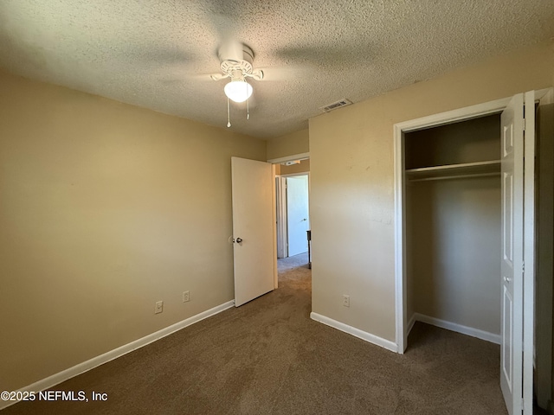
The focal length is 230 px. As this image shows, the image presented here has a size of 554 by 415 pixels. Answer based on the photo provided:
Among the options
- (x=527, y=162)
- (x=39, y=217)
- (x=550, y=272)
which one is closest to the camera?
(x=527, y=162)

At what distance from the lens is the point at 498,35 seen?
138 centimetres

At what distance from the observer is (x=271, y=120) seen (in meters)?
2.74

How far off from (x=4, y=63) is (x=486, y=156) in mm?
4000

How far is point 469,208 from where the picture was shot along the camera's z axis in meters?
2.34

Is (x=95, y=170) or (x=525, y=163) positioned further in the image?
(x=95, y=170)

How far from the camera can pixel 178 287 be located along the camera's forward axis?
257 cm

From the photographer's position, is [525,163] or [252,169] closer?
[525,163]

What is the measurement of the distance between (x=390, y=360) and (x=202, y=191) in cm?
258

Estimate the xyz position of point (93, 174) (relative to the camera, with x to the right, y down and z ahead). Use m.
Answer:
(-1.62, -0.29, 2.01)

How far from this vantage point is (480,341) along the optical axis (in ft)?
7.35

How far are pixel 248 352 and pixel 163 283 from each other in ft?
3.75

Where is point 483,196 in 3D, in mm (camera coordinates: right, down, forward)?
(2052, -108, 2258)

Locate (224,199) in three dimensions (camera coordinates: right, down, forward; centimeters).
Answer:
(-70, -11, 304)

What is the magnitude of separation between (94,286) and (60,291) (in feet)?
0.73

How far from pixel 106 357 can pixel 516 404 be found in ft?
9.82

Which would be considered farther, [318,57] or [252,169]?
[252,169]

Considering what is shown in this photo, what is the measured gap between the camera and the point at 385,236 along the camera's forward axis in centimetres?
212

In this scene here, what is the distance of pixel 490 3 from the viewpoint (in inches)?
45.3

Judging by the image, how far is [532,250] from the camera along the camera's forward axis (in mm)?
1194

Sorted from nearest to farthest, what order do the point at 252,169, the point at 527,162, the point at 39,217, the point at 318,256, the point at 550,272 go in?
the point at 527,162 → the point at 550,272 → the point at 39,217 → the point at 318,256 → the point at 252,169

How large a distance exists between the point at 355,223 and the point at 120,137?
2448 mm

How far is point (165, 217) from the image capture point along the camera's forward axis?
97.3 inches
